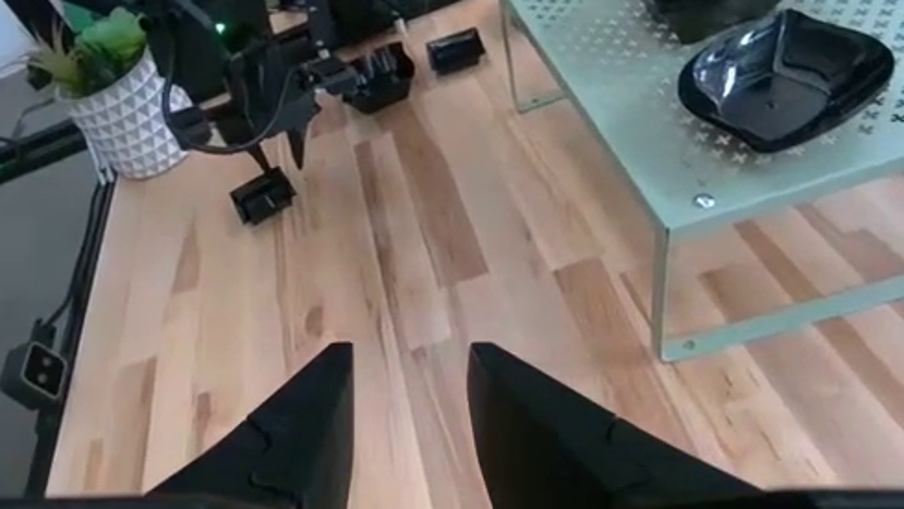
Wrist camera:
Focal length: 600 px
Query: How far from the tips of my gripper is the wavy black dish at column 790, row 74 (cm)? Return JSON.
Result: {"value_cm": 29.2}
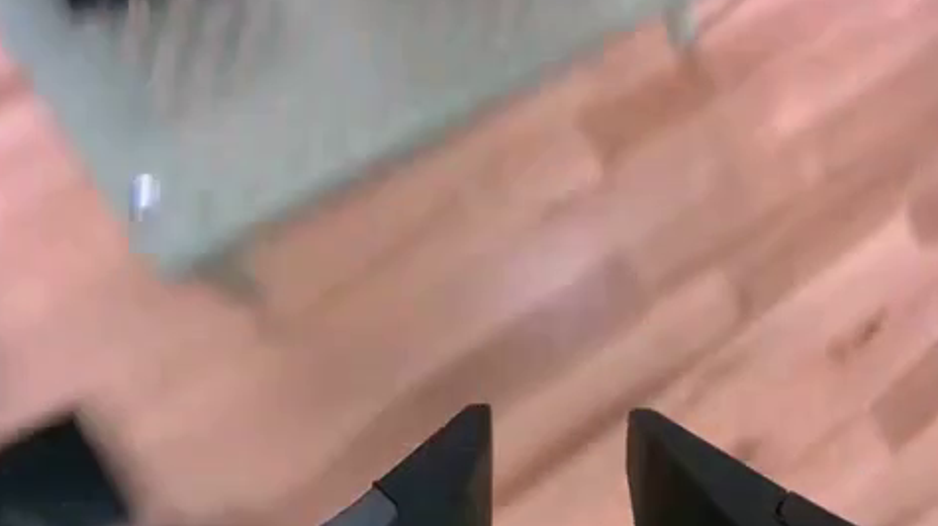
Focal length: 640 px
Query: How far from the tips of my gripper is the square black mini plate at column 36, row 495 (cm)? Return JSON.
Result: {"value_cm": 29.9}
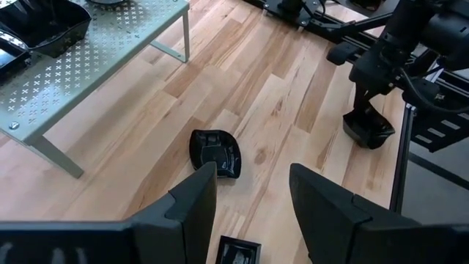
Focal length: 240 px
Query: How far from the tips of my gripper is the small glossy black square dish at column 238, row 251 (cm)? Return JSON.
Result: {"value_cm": 29.0}
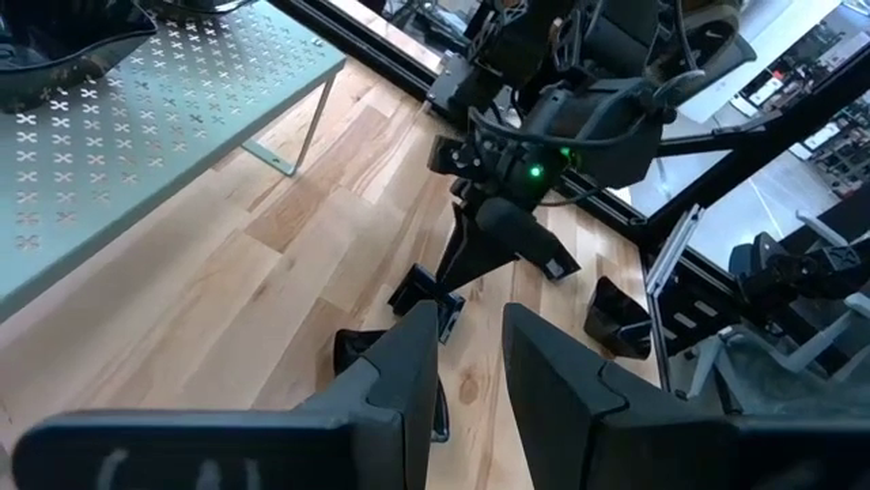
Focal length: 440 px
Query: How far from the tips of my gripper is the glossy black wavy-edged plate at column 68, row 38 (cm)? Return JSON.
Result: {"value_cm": 24.4}
